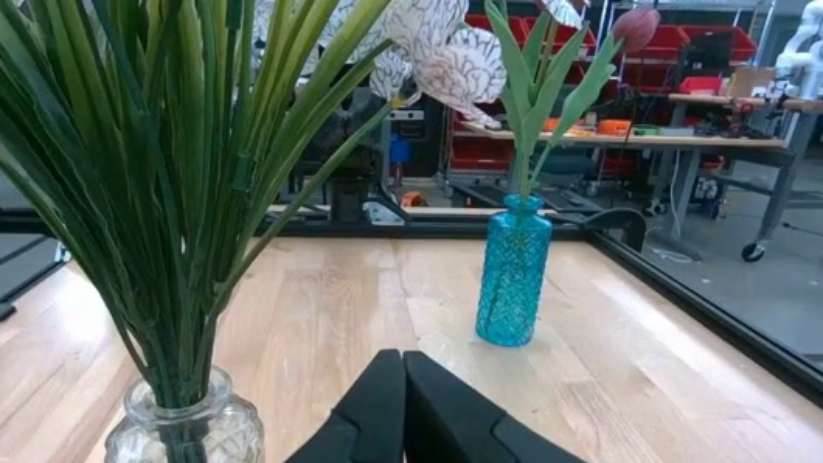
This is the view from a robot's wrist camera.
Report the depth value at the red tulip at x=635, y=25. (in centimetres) about 42.3 cm
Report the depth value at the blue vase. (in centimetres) about 43.2 cm
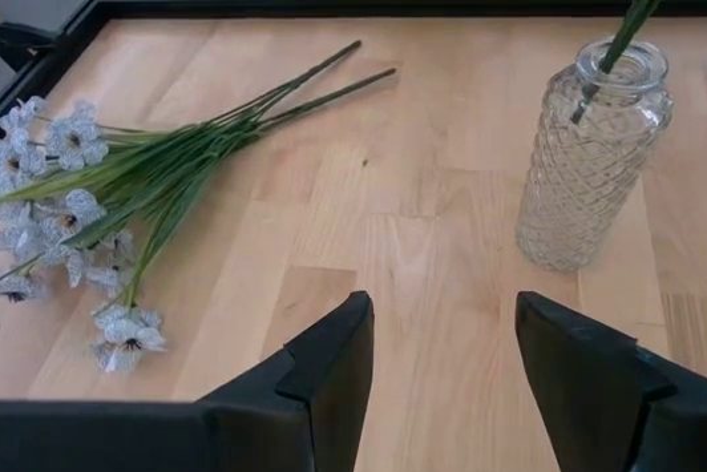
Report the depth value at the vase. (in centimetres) about 17.4 cm
